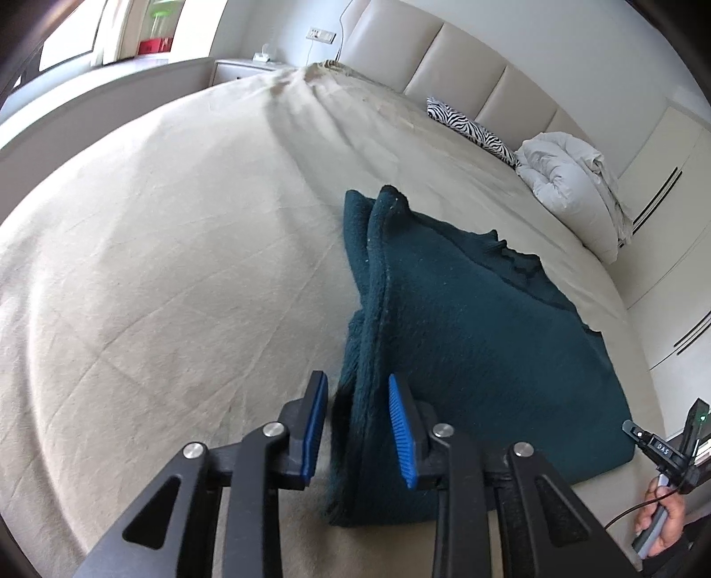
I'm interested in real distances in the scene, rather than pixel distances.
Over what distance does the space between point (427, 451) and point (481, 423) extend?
9.7 cm

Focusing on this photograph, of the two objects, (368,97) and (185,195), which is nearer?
(185,195)

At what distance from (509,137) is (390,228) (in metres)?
1.724

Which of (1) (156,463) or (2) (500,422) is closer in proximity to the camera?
(1) (156,463)

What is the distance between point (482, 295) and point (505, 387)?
74mm

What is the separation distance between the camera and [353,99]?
1.901ft

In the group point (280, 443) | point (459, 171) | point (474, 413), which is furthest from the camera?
point (459, 171)

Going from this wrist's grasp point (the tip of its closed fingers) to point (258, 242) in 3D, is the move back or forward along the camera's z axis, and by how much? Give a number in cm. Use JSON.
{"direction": "forward", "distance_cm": 3.5}

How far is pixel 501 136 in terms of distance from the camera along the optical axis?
1256 mm

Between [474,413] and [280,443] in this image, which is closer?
[280,443]

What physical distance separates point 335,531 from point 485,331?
0.513 feet

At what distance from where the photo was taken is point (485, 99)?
113.3 cm

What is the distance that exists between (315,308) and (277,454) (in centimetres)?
9.6

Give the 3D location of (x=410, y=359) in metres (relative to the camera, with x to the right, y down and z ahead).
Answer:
(0.030, 0.028, 0.140)

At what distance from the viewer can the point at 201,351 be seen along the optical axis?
115mm

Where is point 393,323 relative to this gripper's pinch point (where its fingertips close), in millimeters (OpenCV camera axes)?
(22, -26, 15)

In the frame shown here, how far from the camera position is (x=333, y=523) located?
0.292 feet

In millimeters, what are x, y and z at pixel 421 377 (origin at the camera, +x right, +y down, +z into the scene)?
(36, 37, 139)

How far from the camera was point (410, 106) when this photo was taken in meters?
1.005

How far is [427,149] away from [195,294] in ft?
1.874

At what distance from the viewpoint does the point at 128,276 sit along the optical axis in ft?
0.378

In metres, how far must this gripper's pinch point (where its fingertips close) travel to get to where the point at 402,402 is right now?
0.040

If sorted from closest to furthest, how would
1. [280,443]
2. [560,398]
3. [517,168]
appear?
[280,443] → [560,398] → [517,168]

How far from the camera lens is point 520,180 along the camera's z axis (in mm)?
1034

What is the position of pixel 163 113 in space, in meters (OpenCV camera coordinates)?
(-0.260, -0.265, 0.232)

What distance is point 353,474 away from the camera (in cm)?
9.9

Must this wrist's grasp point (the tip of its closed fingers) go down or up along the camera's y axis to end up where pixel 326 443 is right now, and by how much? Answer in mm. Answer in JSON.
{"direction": "down", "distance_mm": 26}
